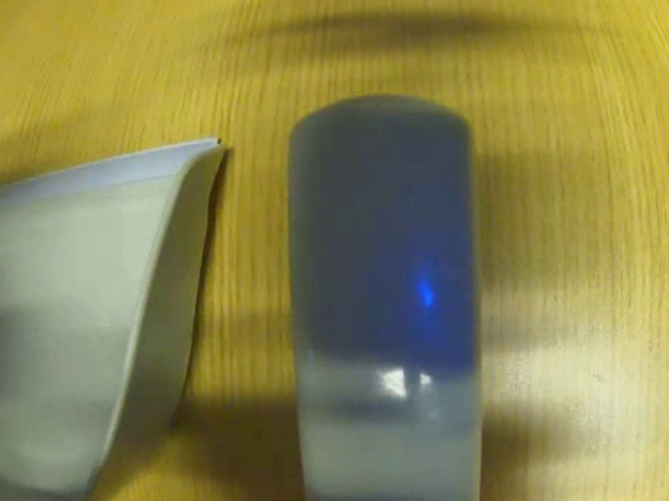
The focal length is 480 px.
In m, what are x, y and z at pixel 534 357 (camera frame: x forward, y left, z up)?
(0.126, -0.060, -0.035)

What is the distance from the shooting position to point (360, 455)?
0.250ft

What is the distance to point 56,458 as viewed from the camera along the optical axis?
0.153m

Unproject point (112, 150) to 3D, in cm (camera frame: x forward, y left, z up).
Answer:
(17.1, 9.0, 4.9)

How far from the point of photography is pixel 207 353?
149 mm

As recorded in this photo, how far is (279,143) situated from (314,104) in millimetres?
20

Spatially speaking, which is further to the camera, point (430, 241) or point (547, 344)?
point (547, 344)

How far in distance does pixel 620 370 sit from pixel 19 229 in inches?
9.53

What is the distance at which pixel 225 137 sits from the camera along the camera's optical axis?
0.161 metres

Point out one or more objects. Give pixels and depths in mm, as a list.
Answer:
- small broom [386, 344]: 76 mm

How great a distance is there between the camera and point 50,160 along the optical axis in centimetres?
17.9

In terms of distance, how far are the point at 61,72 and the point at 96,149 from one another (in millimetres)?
71

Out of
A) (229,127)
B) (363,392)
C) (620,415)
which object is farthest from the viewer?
(229,127)

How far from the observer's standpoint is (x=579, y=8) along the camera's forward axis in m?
0.143

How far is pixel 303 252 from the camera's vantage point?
86mm

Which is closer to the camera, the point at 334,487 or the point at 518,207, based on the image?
the point at 334,487

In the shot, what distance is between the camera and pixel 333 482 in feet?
0.258

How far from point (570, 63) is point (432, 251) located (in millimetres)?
119
